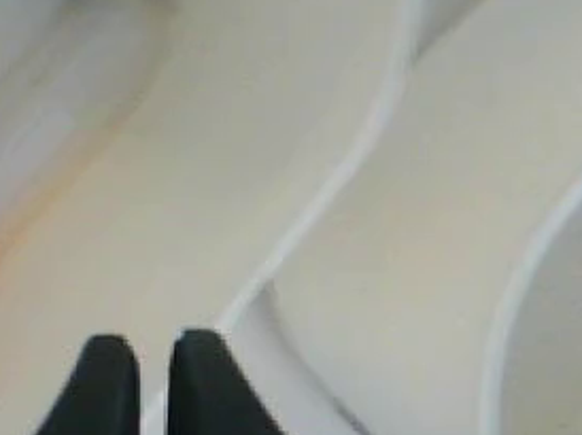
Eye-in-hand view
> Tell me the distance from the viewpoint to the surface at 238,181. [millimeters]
223 millimeters.
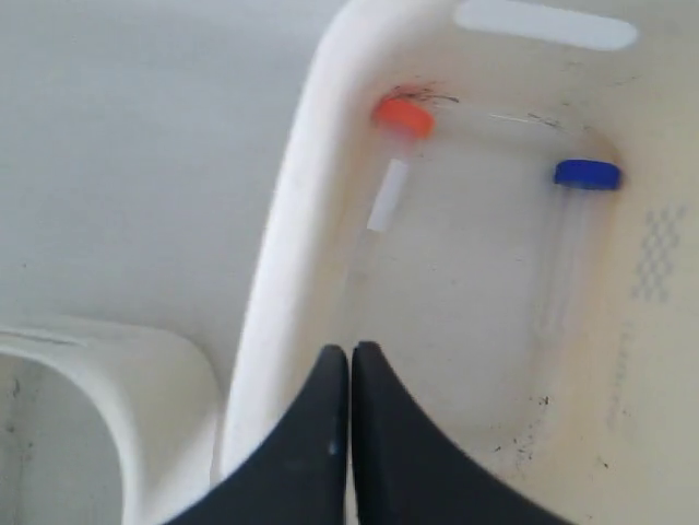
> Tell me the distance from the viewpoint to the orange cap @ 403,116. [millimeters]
318 millimeters.
